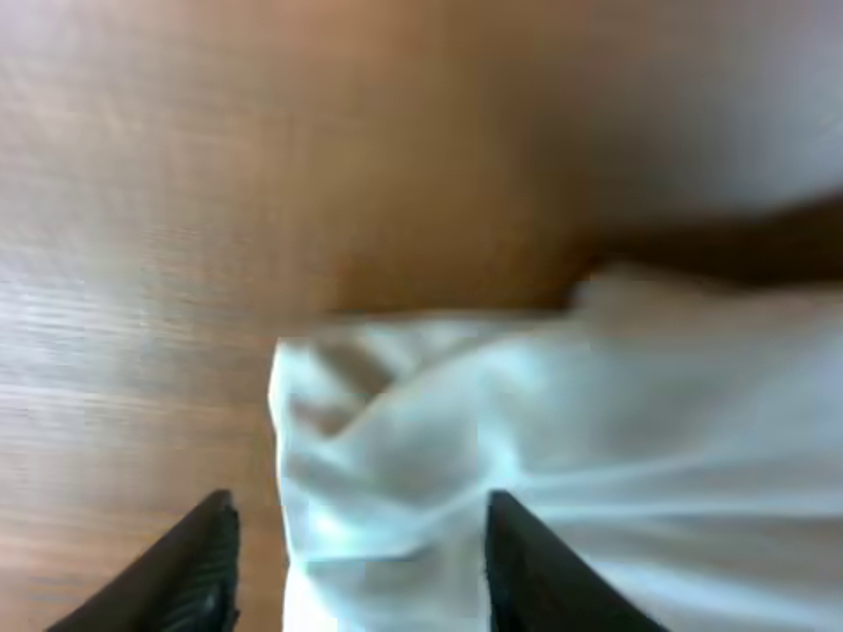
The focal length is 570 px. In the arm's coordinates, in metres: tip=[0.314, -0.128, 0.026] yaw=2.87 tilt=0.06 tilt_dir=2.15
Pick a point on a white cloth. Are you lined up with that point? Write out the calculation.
White cloth: at (691, 415)
Going straight down, the gripper lands at: (357, 415)
Offset right in the picture ≈ 0.069 m
Offset up in the picture ≈ 0.004 m
Picture right, in the arm's axes = (cos(yaw), sin(yaw)) = (cos(2.87), sin(2.87)) = (-0.963, 0.268)
Picture up, in the arm's axes = (-sin(yaw), cos(yaw)) = (-0.268, -0.963)
Move = offset right × picture right + offset up × picture up = 0.069 × (-0.963, 0.268) + 0.004 × (-0.268, -0.963) = (-0.068, 0.015) m
Target = tip + move = (0.314, -0.128) + (-0.068, 0.015) = (0.246, -0.113) m
Length of the move = √((-0.068)² + 0.015²) = 0.070 m
Lined up (within 0.02 m)? 0.070 ≥ 0.02, so no
